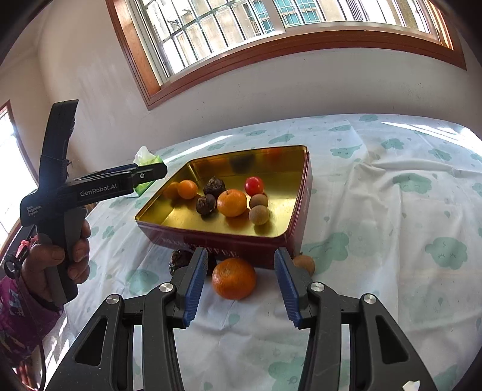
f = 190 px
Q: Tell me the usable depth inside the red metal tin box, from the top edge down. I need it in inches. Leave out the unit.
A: 1.9
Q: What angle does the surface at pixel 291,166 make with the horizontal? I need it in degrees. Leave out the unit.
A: 89
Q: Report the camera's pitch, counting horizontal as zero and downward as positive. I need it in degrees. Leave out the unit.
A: 34
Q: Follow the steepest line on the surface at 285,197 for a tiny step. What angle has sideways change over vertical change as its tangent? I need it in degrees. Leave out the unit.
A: 89
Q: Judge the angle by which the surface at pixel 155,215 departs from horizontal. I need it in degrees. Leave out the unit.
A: 89
